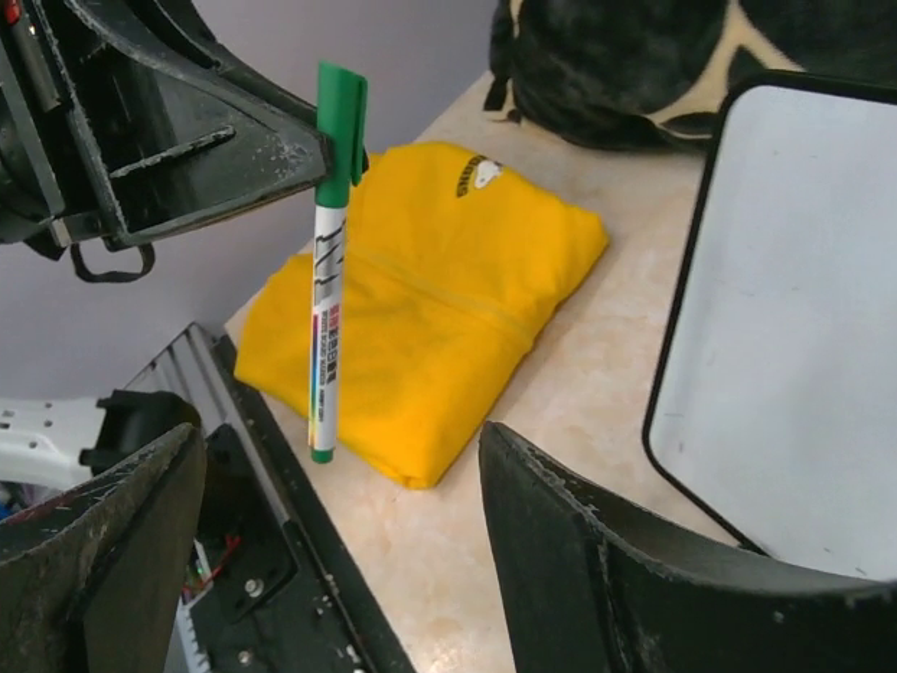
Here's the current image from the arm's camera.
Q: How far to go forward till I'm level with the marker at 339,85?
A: 3.6 in
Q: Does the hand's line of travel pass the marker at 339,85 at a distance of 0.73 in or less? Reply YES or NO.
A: NO
